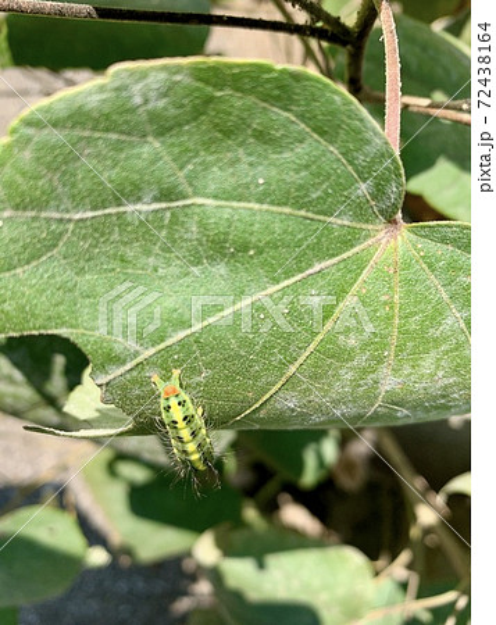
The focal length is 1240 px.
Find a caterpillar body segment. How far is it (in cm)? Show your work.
Position in the image: (185, 427)
Endpoints: (157, 375), (216, 477)
Span in pixels = √((216 − 157)² + (477 − 375)²) = 118 px
Actual span ≈ 1.9 cm
Distance from the camera = focal length × actual span / span in pixels = 1240 × 1.9 / 118 = 20.0 cm
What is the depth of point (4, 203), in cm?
18.2
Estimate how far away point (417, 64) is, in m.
0.24
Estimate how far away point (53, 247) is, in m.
0.18
